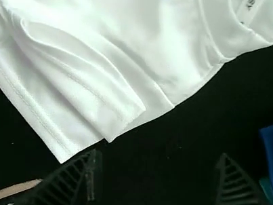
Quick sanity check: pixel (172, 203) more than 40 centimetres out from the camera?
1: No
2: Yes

1: No

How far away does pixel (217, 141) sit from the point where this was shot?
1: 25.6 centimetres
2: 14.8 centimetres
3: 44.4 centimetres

1: 25.6 centimetres

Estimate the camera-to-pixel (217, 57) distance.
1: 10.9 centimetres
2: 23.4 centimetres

2: 23.4 centimetres

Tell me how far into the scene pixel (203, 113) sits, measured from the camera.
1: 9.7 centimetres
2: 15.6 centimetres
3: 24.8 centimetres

3: 24.8 centimetres

